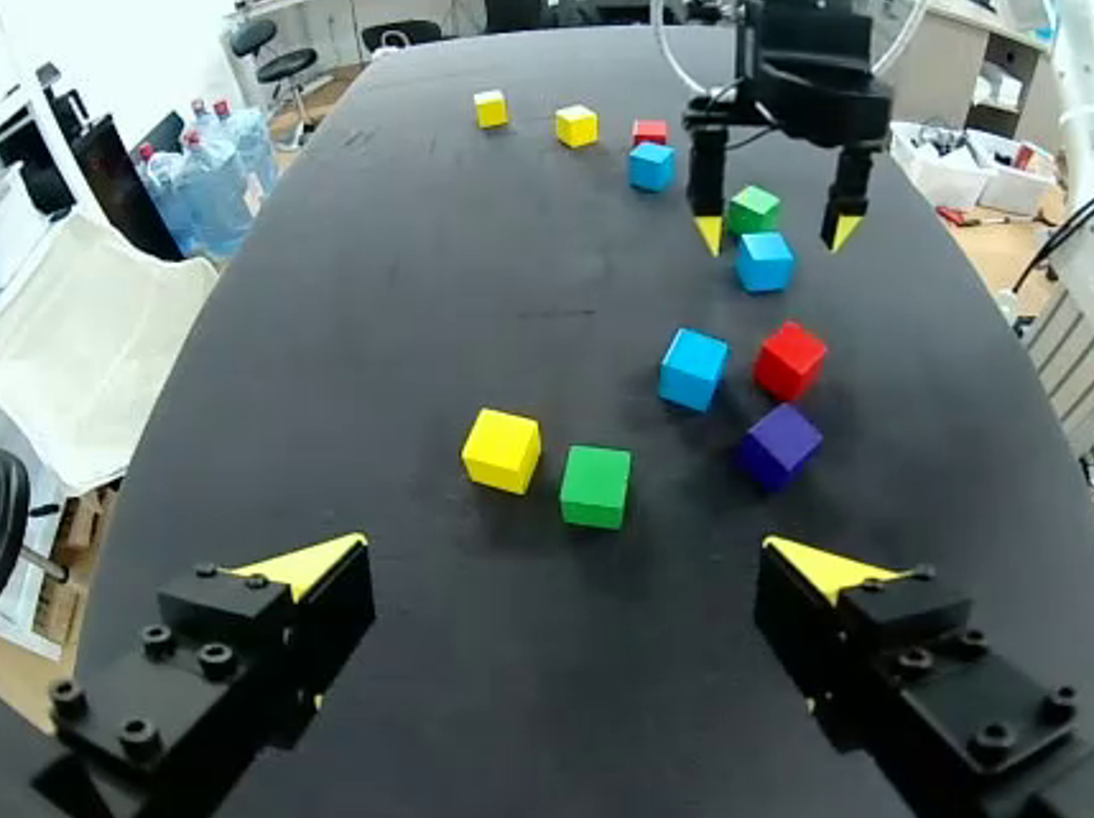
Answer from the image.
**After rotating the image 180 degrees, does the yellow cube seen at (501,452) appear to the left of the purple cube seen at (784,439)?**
no

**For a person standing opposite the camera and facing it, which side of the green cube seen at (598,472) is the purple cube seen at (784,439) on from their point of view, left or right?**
left

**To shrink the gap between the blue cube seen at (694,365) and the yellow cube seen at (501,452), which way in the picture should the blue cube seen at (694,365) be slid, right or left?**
left

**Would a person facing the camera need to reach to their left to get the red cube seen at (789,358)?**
yes

